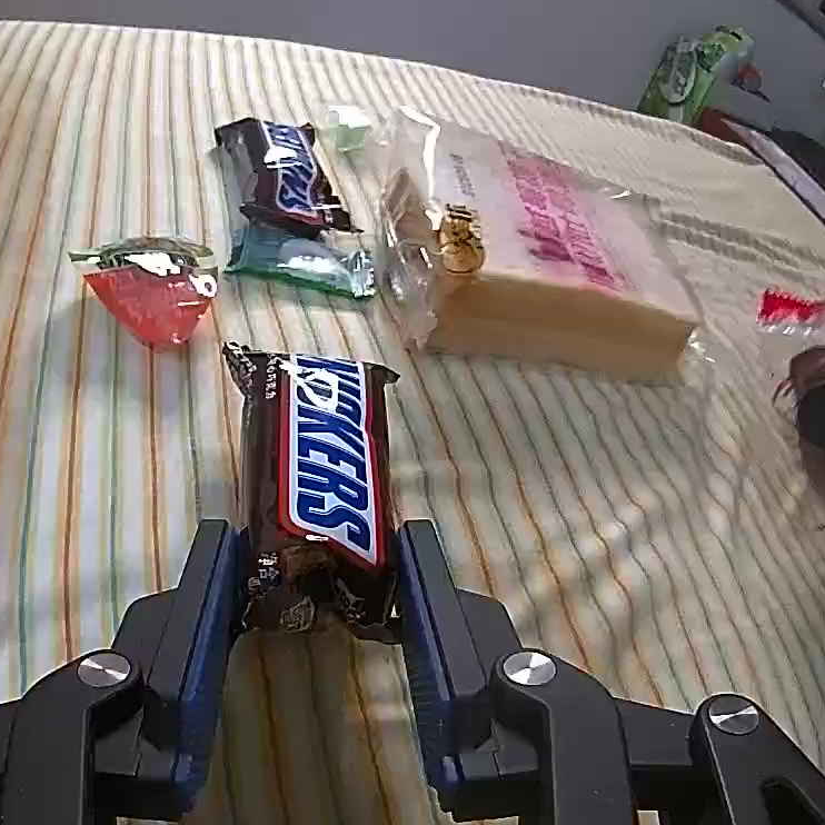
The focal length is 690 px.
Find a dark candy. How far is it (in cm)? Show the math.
Pixel: (314, 414)
Endpoints: (242, 490), (389, 490)
Span in pixels = 389 − 242 = 147 px
Real span ≈ 2.5 cm
Depth = focal length × real span / span in pixels = 690 × 2.5 / 147 = 11.7 cm
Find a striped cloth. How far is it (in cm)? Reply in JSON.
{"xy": [41, 465], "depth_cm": 14.0}
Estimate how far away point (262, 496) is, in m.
0.111
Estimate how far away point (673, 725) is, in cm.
6.9
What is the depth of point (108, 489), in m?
0.140
